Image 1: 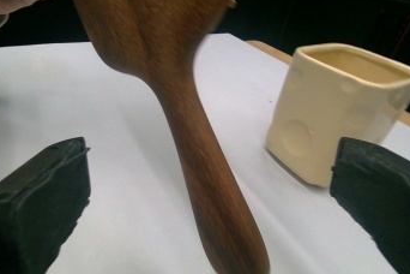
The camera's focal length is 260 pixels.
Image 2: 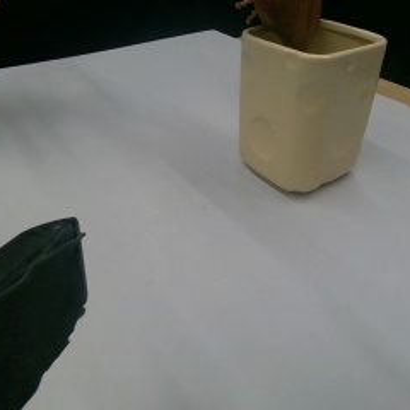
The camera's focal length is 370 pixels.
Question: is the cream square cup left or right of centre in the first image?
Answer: right

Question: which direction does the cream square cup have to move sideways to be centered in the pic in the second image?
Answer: left

